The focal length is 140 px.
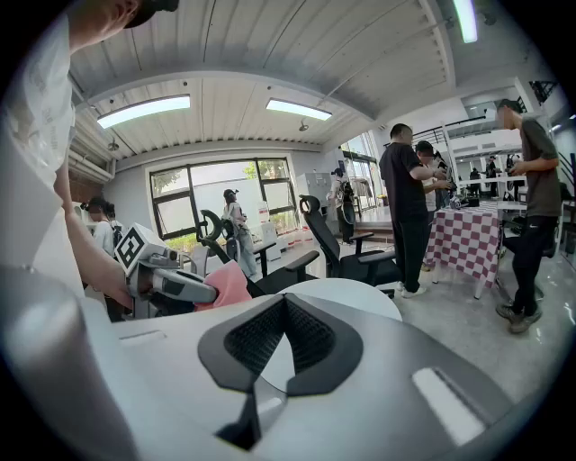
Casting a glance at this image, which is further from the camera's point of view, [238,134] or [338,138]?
[338,138]

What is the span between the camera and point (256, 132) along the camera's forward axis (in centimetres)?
304.2

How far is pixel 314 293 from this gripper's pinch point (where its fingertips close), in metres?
0.509

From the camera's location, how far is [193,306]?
181 mm

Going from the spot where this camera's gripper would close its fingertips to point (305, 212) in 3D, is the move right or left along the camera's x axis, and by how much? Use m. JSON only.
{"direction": "right", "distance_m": 0.148}

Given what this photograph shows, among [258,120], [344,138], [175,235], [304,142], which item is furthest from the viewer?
[304,142]

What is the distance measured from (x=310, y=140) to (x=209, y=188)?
3.517m

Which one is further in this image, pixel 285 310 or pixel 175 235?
pixel 175 235

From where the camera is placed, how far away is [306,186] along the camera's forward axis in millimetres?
3649

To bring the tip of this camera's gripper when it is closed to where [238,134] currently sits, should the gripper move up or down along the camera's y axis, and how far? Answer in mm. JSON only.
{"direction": "up", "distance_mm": 2401}

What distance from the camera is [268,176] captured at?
13.280 feet

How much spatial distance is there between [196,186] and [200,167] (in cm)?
58.2

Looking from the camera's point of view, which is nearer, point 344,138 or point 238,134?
point 238,134

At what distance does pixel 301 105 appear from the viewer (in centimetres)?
175.9

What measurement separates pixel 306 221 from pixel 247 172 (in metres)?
3.481

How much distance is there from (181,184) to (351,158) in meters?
6.111

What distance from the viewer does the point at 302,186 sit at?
379.3cm

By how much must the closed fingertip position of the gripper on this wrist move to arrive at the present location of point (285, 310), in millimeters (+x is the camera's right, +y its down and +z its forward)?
(6, 13, -8)

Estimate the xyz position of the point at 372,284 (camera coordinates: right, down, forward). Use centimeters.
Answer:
(59.2, 39.0, 81.0)

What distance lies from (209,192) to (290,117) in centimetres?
277.0

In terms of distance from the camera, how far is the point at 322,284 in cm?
59.6

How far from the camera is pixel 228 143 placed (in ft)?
10.034

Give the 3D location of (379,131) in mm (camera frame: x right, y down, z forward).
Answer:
(3606, -3734, 4007)

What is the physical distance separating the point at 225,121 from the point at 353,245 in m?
3.988

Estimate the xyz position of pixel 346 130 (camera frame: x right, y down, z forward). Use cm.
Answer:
(174.3, -286.9, 328.7)

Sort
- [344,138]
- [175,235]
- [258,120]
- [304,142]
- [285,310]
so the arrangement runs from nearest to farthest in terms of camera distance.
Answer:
[285,310], [258,120], [175,235], [344,138], [304,142]

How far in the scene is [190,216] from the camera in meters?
3.108
